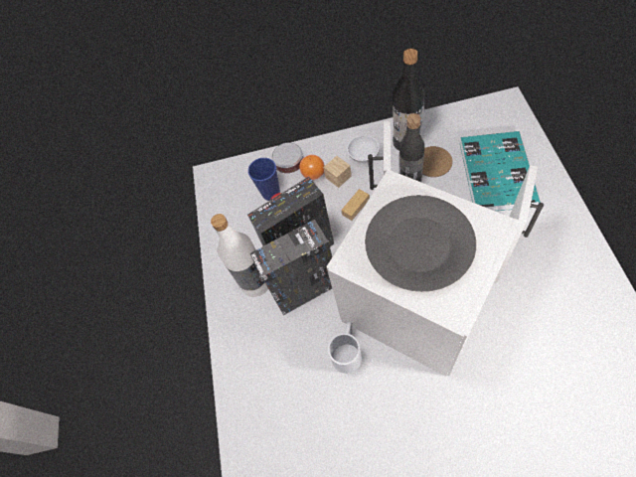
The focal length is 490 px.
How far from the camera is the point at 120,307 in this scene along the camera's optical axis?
6.500ft

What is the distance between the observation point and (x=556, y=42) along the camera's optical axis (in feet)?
7.75

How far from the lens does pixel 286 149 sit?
1.34 metres

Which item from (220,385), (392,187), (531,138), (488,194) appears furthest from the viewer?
(531,138)

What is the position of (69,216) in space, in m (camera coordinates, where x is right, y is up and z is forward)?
(-1.134, 0.102, 2.238)

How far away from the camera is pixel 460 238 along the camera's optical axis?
86.6cm

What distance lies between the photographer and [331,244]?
1.22 m

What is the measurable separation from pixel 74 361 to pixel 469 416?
1.54 meters

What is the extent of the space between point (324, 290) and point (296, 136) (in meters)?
1.29

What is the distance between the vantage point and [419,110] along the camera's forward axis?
1202mm

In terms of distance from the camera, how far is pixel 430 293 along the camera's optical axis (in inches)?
32.87

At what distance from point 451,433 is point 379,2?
7.776 ft

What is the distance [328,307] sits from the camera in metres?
1.15

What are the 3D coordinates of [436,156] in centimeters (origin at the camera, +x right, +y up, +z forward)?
(31.6, 21.8, 130.6)

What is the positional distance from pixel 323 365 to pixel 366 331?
0.12m

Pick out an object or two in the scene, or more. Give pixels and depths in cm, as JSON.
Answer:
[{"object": "block", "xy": [337, 171], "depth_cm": 126.9}, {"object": "cup", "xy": [262, 172], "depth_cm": 128.7}, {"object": "can", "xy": [287, 158], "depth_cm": 132.8}, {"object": "box", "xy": [295, 266], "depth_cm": 99.2}]

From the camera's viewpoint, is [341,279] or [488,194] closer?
[341,279]

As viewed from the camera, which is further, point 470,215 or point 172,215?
point 172,215
